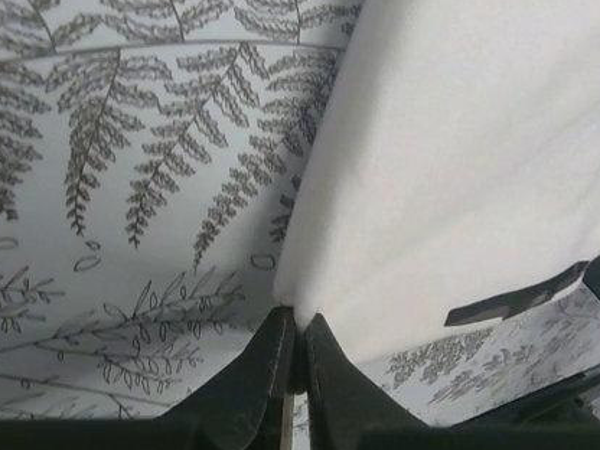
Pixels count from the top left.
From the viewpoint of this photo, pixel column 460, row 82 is 13.4 centimetres away.
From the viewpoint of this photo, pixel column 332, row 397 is 8.5 centimetres away.
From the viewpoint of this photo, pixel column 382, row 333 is 18.3 centimetres away.
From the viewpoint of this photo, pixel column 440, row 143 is 14.2 centimetres away.
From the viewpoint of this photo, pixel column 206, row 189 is 12.0 centimetres away.
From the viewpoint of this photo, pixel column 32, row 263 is 10.5 centimetres away.
